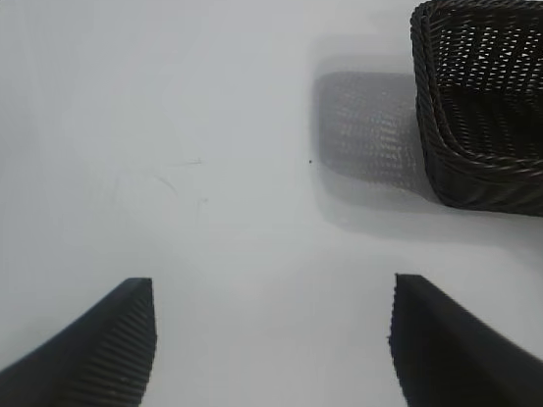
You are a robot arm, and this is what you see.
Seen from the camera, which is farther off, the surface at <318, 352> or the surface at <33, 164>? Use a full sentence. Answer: Depth comparison of the surface at <318, 352> and the surface at <33, 164>: the farther is the surface at <33, 164>.
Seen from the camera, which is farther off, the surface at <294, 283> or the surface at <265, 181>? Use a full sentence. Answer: Depth comparison of the surface at <294, 283> and the surface at <265, 181>: the farther is the surface at <265, 181>.
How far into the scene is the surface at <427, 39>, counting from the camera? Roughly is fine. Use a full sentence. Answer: The surface at <427, 39> appears at a camera distance of 17 inches.
